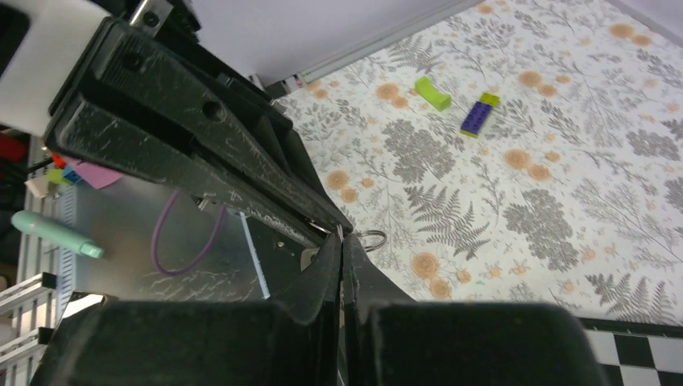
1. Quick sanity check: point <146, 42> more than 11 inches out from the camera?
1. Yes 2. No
2.
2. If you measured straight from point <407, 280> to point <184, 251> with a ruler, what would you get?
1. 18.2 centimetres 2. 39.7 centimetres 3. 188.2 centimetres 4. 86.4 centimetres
2.
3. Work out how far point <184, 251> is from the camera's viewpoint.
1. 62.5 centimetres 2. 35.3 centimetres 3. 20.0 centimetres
1.
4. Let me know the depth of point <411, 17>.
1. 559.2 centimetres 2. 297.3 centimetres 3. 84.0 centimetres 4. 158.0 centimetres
3.
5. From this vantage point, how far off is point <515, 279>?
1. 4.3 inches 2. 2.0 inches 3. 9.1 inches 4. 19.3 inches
4.
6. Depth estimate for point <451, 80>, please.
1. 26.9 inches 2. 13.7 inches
1.
